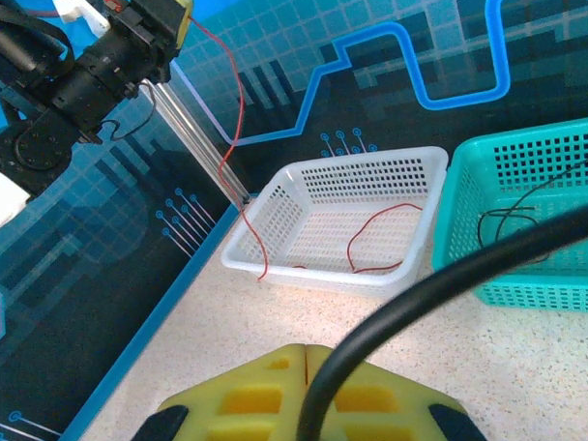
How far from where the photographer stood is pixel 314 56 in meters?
0.625

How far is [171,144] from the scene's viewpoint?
88.5 centimetres

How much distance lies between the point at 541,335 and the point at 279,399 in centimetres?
46.8

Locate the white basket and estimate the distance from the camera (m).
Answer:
[367, 160], 0.662 m

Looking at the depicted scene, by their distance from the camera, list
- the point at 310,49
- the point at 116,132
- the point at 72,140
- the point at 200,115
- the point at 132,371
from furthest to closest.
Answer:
the point at 200,115, the point at 116,132, the point at 132,371, the point at 310,49, the point at 72,140

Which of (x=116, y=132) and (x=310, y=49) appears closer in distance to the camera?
(x=310, y=49)

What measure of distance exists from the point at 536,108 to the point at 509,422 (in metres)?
0.408

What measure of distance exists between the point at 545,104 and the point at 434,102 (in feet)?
0.492

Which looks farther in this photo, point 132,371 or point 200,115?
point 200,115

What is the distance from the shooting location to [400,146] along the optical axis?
26.75 inches

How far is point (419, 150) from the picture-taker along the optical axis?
1.969ft

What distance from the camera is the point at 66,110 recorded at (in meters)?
0.373

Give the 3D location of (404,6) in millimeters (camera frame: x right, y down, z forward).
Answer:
(149, -288, 505)

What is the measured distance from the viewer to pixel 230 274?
792 millimetres

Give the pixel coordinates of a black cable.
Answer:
(455, 278)

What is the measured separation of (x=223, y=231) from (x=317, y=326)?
0.446 metres

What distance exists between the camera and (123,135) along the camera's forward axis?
0.798 metres

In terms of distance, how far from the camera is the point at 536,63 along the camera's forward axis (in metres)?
0.480

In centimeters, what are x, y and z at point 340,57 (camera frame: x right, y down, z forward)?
(7.5, -26.1, 60.5)
